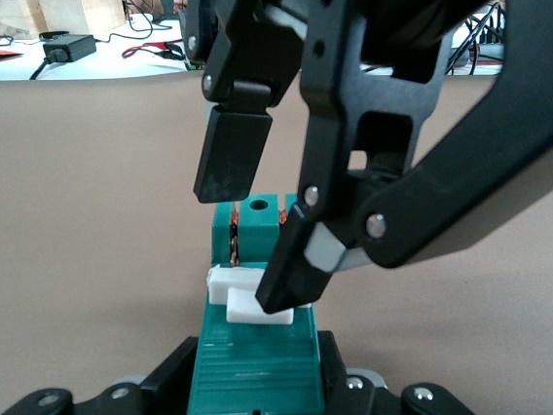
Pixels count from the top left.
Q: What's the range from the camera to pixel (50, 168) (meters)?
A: 0.307 meters.
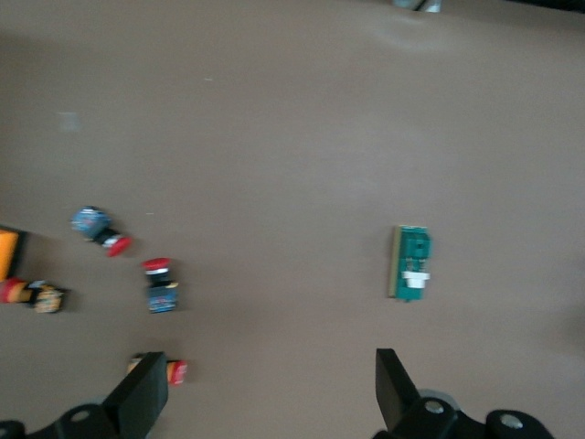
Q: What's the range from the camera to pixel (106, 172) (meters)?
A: 0.528 meters.
